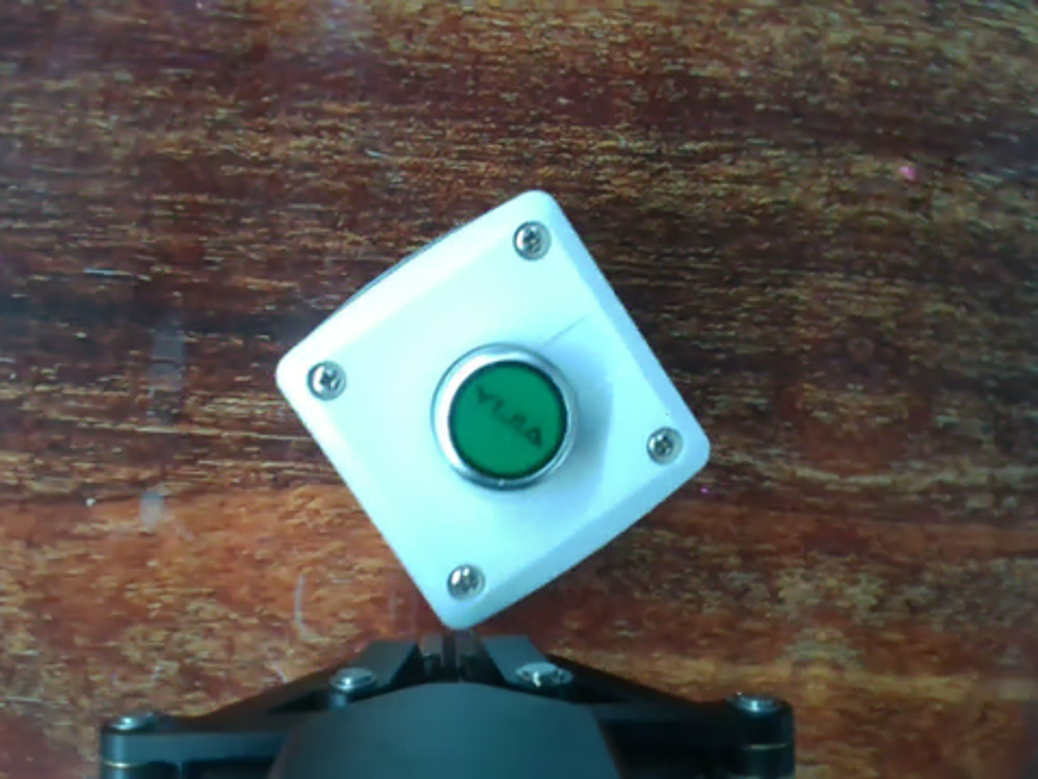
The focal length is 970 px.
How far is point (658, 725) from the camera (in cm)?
11.8
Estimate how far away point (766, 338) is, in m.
0.287
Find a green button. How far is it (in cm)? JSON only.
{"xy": [509, 414], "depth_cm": 19.4}
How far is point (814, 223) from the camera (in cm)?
28.5
